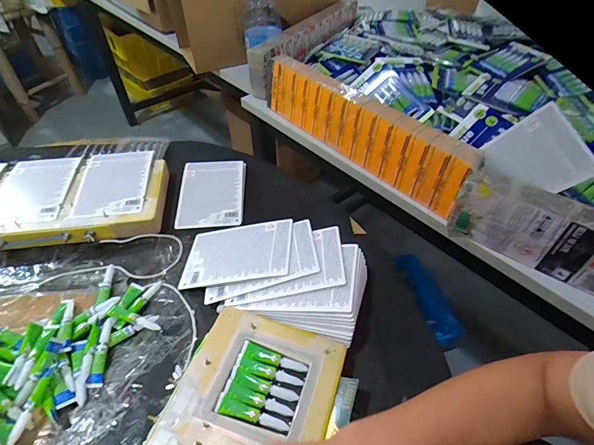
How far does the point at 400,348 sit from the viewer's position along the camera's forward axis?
0.49 metres

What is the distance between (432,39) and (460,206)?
66.2cm

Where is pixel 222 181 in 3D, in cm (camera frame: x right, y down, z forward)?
(-14.4, -8.0, 68.5)

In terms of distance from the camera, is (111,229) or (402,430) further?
(111,229)

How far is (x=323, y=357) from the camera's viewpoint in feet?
1.39

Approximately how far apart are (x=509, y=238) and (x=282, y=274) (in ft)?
1.14

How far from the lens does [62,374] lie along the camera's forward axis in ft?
1.41

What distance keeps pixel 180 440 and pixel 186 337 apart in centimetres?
13.7

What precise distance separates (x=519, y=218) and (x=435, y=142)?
0.612ft

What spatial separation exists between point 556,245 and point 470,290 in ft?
2.98

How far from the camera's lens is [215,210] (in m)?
0.64

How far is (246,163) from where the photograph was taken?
72.9 centimetres

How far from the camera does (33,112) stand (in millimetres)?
2285

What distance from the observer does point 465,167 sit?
1.794ft

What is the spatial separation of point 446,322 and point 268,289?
1024mm

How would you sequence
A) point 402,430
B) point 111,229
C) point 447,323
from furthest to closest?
point 447,323, point 111,229, point 402,430

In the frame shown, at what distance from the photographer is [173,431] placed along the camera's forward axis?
1.204 feet

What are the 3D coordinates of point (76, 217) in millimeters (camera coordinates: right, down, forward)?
(-358, -7, 578)

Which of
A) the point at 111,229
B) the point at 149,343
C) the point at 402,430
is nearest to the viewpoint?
the point at 402,430

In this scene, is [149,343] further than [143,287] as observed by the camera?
No

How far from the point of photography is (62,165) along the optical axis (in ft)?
2.18

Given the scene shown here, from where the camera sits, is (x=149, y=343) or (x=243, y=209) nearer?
(x=149, y=343)

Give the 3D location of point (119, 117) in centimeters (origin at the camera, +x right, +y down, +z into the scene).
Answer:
(-110.9, -65.6, 222.1)
